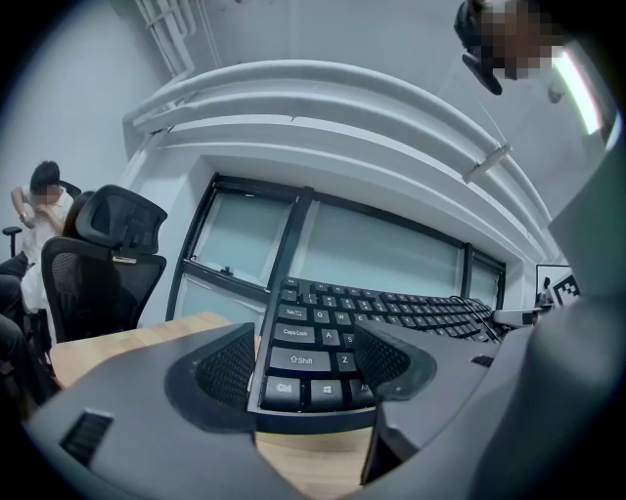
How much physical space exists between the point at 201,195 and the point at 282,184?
0.75 metres

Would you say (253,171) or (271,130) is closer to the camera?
(271,130)

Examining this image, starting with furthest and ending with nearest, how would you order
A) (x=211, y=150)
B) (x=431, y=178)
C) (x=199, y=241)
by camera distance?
1. (x=199, y=241)
2. (x=211, y=150)
3. (x=431, y=178)

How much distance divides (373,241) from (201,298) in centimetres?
150.9

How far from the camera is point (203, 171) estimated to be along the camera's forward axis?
1034 mm

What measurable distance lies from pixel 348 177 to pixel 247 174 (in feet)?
2.75

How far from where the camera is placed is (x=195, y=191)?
102.4 centimetres

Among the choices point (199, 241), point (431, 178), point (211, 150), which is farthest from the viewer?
point (199, 241)

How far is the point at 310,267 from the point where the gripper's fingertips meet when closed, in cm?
99.8

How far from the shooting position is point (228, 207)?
1211 millimetres

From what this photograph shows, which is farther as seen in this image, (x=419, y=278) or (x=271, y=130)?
(x=419, y=278)

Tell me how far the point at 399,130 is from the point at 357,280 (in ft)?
3.33

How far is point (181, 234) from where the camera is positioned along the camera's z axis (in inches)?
39.73

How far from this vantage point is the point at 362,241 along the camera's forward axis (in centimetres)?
112.3

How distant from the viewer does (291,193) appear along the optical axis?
1.13 metres

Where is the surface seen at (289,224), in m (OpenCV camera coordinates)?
(-0.155, -0.201, 1.080)

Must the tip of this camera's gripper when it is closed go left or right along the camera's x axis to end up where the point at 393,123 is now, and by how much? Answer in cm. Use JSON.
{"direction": "right", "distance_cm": 43.8}

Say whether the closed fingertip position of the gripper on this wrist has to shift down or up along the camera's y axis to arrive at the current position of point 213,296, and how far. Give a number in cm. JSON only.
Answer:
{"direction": "down", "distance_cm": 32.5}

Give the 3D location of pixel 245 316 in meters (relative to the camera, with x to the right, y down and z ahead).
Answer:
(-0.496, 0.515, 1.038)

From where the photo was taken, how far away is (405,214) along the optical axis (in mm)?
1039

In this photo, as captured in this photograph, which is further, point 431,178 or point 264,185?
point 264,185

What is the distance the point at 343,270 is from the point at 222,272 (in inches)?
37.71

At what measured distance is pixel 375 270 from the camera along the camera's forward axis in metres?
1.08

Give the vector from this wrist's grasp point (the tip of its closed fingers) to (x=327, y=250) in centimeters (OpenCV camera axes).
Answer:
(12.5, -5.7, 101.2)

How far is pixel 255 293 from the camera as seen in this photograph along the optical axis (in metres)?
1.01

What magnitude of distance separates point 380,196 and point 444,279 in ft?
3.14

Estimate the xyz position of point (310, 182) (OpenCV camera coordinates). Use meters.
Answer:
(0.005, -0.514, 1.036)
